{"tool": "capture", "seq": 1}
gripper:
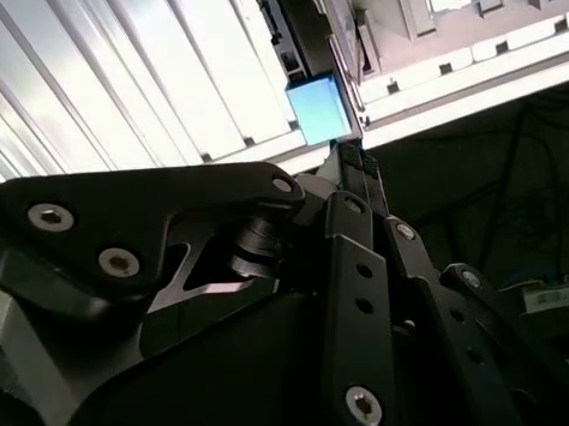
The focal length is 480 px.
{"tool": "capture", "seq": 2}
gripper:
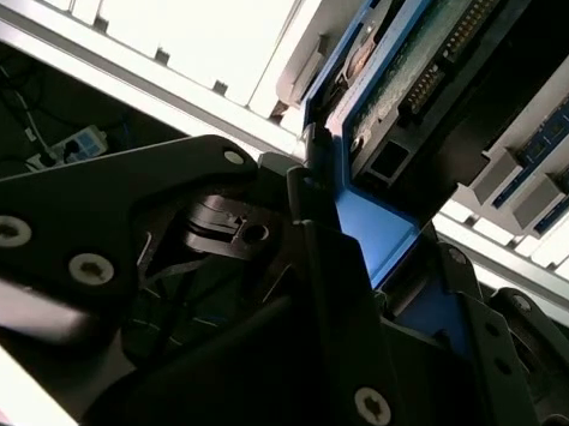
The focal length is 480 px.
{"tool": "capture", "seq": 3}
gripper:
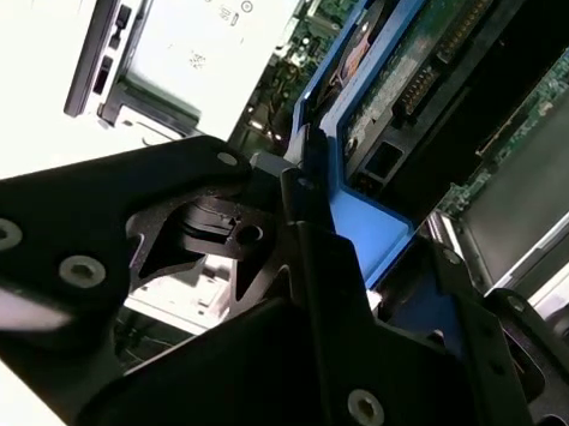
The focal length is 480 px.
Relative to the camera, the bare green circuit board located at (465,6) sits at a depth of 0.111 m.
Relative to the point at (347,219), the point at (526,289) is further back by 0.224 m.
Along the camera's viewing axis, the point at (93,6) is 0.276 m out.
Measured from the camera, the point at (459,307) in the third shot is 0.099 m away.
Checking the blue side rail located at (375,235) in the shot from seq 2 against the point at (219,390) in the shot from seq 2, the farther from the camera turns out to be the blue side rail located at (375,235) in the shot from seq 2.
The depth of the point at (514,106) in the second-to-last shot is 0.107 m.
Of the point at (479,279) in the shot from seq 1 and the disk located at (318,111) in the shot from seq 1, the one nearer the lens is the point at (479,279) in the shot from seq 1.
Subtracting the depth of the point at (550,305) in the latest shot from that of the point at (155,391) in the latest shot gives -0.512 m.
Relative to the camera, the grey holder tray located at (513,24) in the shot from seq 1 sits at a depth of 0.303 m.
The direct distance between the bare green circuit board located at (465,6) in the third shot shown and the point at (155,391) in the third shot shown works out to 0.107 m.
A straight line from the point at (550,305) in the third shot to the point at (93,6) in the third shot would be 0.586 m long.
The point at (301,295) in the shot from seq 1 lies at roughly 0.092 m from the camera.
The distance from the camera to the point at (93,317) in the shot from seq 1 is 0.071 m.
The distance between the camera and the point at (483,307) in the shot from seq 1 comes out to 0.110 m.
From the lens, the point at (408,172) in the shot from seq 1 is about 1.287 m away.
